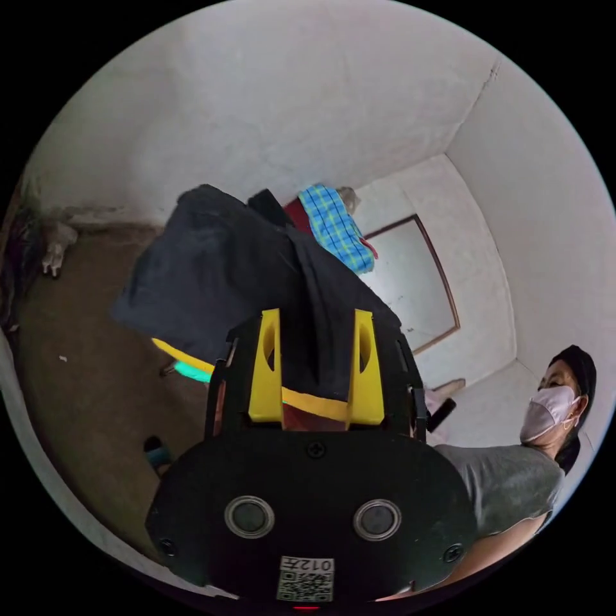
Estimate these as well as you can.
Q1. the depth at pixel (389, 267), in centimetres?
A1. Maybe 213.7 cm.

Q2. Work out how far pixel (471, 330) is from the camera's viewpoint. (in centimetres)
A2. I'd say 206.8 cm.

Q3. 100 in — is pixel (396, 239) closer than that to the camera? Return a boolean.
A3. True

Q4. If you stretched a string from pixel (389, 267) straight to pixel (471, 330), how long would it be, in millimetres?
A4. Around 1653 mm.

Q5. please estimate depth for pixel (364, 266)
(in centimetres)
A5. 170.7 cm or so.

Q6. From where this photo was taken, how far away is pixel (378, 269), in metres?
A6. Approximately 2.170 m.

